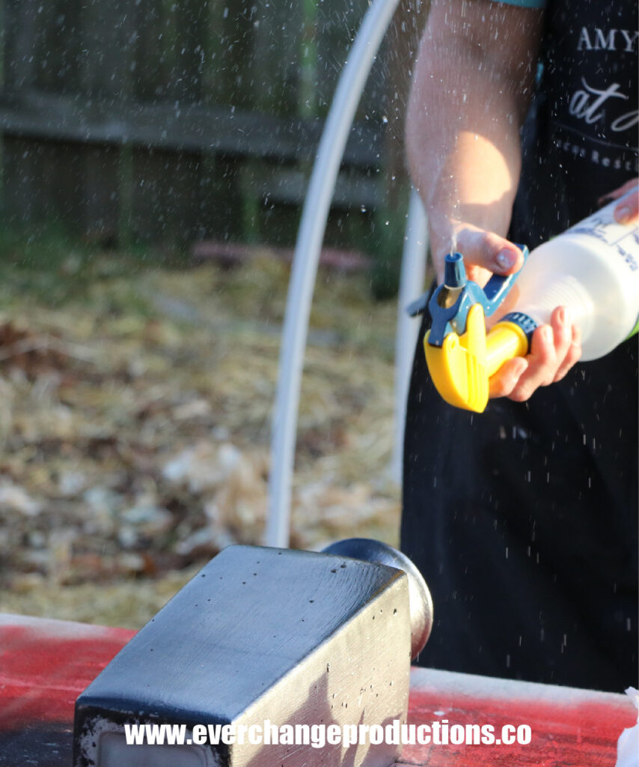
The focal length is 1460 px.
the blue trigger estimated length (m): 0.12
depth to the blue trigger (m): 1.29
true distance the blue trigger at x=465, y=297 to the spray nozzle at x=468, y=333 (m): 0.03
